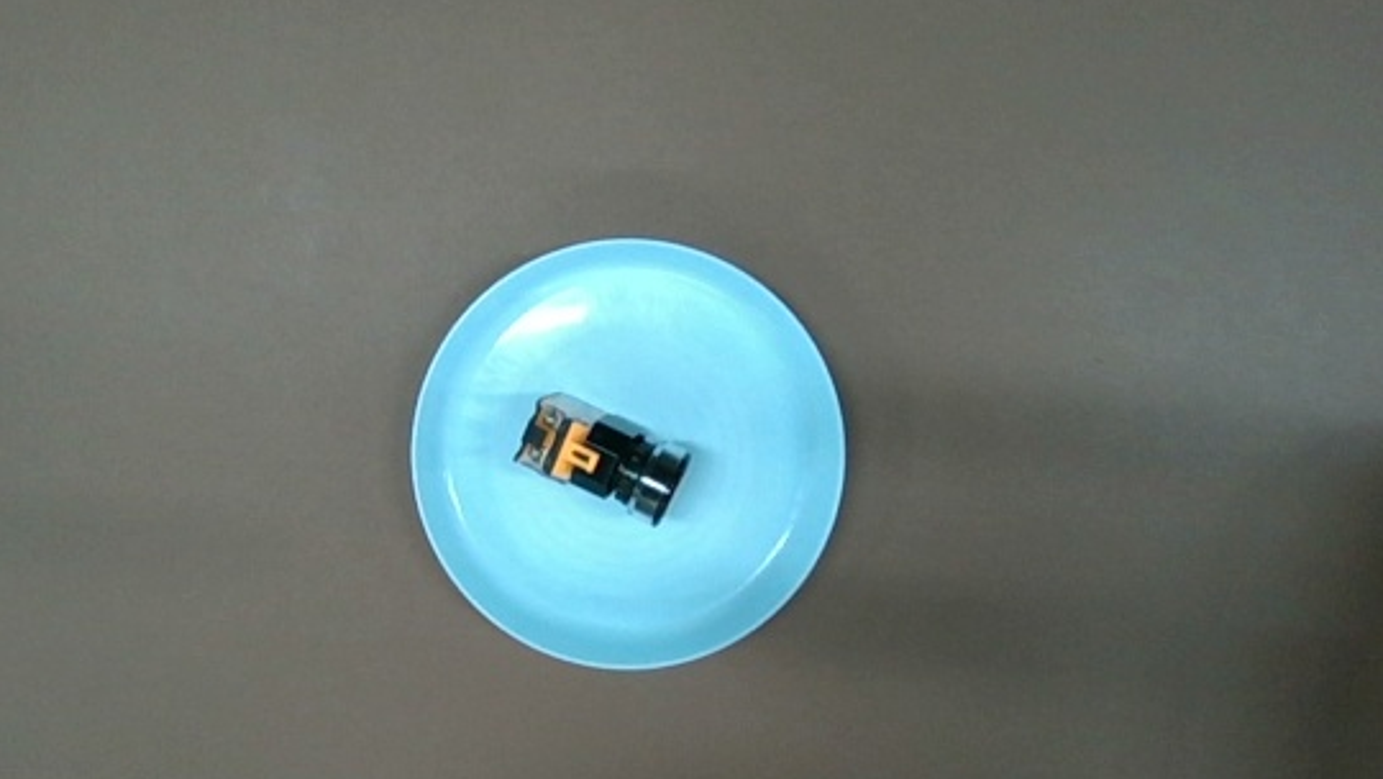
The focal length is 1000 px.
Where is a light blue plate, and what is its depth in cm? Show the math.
Position in the image: (654, 334)
Opposite edges: (413, 453), (843, 453)
Size in pixels = 843 - 413 = 430 px
Physical size ≈ 18.7 cm
Distance = focal length * physical size / size in pixels = 1000 * 18.7 / 430 = 43.5 cm
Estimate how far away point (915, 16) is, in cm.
40.8
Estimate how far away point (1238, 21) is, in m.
0.40
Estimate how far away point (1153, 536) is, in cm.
43.0
